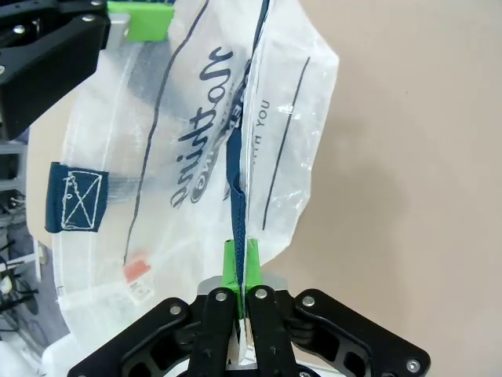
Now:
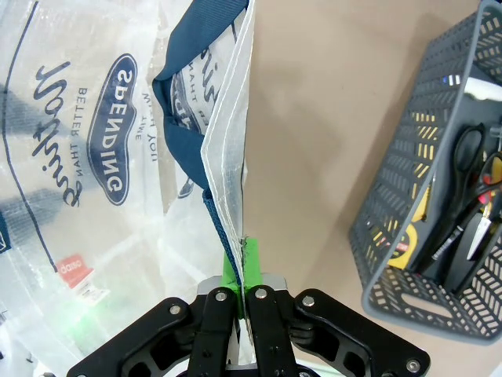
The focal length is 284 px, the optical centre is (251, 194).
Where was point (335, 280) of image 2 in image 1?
[333, 277]
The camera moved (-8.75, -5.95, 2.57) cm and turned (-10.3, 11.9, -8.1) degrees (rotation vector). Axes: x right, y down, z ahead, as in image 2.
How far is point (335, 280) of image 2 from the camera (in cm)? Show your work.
Same point in image 1: (333, 277)
Lens distortion: too large to triangulate
Depth by eye ~ 33.9 cm
